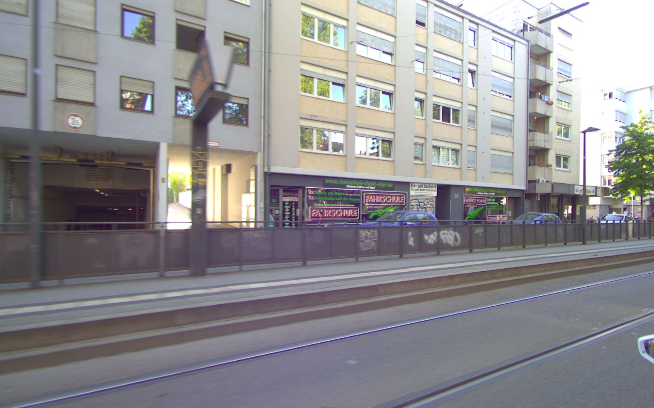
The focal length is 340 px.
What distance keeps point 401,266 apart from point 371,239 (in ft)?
5.47

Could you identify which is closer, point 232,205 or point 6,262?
point 6,262

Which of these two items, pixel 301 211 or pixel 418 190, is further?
pixel 418 190

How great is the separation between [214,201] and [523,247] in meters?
17.9

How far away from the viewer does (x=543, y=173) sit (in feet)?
93.6

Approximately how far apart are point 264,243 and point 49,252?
11.4 ft

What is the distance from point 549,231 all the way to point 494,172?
13995 millimetres

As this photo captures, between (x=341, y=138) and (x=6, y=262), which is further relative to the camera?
(x=341, y=138)

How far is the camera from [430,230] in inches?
372

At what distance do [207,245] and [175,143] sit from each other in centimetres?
1006

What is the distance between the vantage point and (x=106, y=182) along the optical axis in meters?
22.9

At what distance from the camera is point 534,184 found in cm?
2737

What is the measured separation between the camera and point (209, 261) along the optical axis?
644 cm

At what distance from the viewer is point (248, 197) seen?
55.5 ft

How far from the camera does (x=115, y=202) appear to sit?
3423 centimetres

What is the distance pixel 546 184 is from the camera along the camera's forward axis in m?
26.6

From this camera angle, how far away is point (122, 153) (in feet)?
56.5

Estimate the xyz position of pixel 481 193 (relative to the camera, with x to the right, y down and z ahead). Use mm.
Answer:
(11579, -964, 25532)

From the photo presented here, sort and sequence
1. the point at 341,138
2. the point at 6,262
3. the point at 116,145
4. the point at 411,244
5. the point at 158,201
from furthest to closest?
the point at 341,138, the point at 116,145, the point at 158,201, the point at 411,244, the point at 6,262

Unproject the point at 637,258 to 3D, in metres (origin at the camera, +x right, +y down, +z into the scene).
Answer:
(9.44, 1.55, 10.29)

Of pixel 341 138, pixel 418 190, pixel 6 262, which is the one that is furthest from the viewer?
pixel 418 190

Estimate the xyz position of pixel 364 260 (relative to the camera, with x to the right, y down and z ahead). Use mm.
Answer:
(810, 1211, 7767)

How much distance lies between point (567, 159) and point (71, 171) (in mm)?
40050
